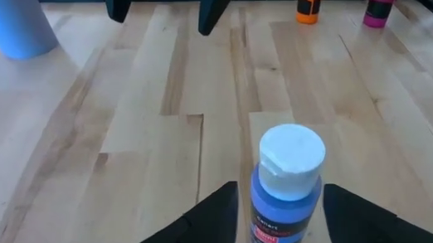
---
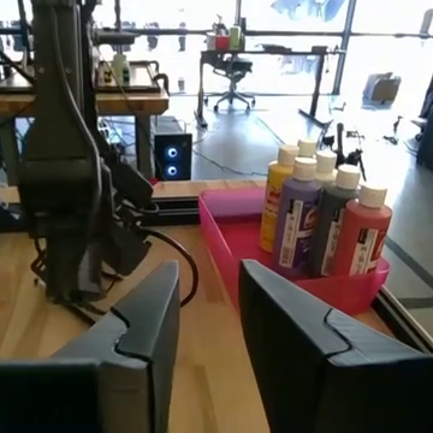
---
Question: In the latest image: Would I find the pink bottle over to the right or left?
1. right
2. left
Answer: 1

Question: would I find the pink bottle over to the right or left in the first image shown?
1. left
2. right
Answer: 2

